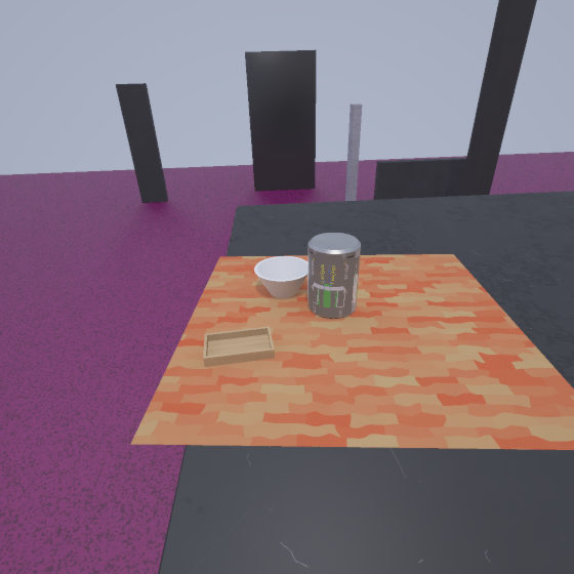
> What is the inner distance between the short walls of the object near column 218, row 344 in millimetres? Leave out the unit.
81
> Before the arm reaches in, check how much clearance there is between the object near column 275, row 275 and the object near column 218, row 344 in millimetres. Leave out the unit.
80
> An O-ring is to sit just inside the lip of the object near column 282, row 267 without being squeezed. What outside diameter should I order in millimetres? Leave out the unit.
83
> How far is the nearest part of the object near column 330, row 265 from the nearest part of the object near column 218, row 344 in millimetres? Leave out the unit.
79
